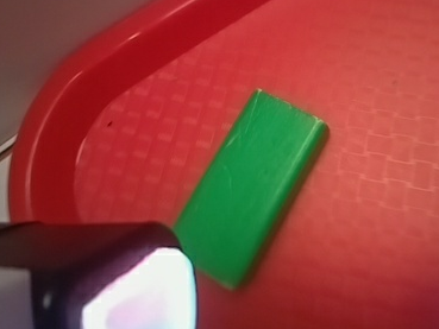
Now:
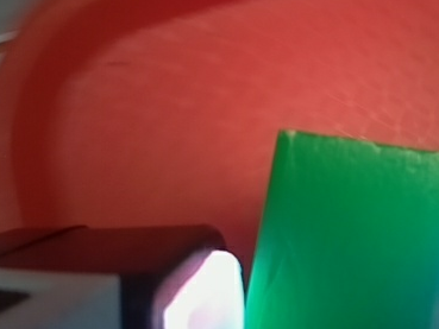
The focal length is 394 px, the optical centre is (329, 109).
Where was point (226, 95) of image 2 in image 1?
[190, 123]
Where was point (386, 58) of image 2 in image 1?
[308, 54]
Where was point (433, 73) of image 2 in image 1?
[350, 52]
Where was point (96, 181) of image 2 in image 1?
[107, 221]
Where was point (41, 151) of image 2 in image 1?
[58, 209]
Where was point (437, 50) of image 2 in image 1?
[348, 34]
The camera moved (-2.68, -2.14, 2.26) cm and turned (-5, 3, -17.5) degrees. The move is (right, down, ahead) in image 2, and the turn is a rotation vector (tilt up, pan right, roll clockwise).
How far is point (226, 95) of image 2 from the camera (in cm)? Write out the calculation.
In image 1: (190, 123)
Lens distortion: small
Corrected for the turn = (190, 123) rotated by (5, -3, 17.5) degrees = (173, 42)
Shift in x = 173 − 226 = -53 px
Pixels from centre = 173 − 329 = -156 px
Depth = (focal length × move right − pixels from centre × move ahead) ÷ shift = (394 × (-2.68) − (-156) × 2.26) ÷ (-53) = (-1055.92 − (-352.56)) ÷ (-53) = -703.36 ÷ (-53) = 13.3 cm
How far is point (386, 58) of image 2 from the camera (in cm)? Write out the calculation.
In image 1: (308, 54)
Lens distortion: small
Corrected for the turn = (308, 54) rotated by (5, -3, 17.5) degrees = (310, 12)
Shift in x = 310 − 386 = -76 px
Pixels from centre = 310 − 329 = -19 px
Depth = (focal length × move right − pixels from centre × move ahead) ÷ shift = (394 × (-2.68) − (-19) × 2.26) ÷ (-76) = (-1055.92 − (-42.94)) ÷ (-76) = -1012.98 ÷ (-76) = 13.3 cm
